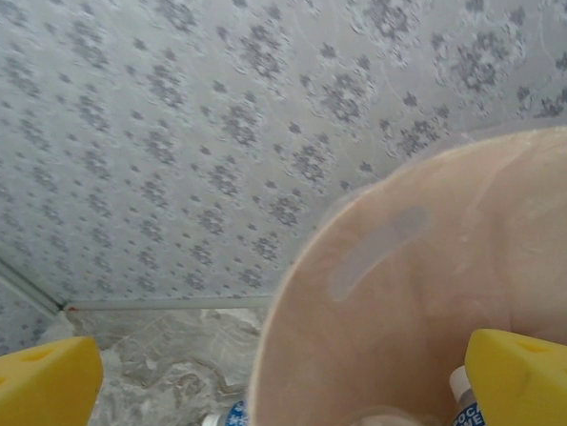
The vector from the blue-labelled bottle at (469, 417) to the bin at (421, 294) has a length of 8 cm.
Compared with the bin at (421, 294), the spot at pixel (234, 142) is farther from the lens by 15 cm.
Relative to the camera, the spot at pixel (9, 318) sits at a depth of 77 cm.
